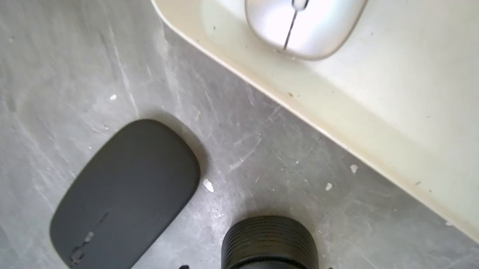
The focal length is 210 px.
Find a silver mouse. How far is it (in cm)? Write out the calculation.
Location: (305, 2)
Endpoints: (245, 11), (361, 11)
Span in the image = 361 − 245 = 116 px
True span ≈ 5.5 cm
Distance = focal length × true span / span in the image = 210 × 5.5 / 116 = 10.0 cm
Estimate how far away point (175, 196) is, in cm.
12.3
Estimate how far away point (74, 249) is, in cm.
13.0
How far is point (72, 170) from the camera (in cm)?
14.9
